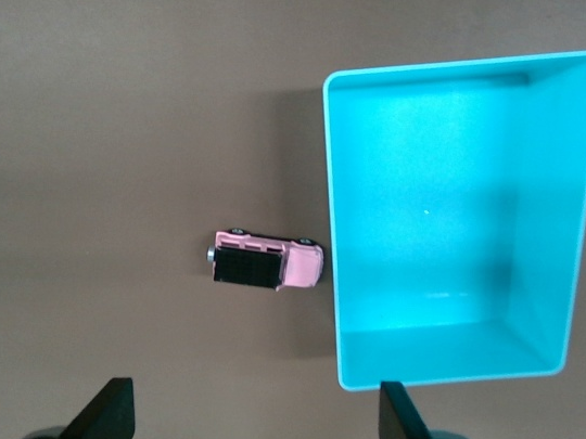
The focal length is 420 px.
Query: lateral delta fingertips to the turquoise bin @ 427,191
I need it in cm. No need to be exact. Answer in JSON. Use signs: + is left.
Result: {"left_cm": -17}
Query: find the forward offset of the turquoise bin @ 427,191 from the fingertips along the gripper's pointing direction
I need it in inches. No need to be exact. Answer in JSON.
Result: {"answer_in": 13}
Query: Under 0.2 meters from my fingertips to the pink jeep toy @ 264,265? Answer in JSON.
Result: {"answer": false}
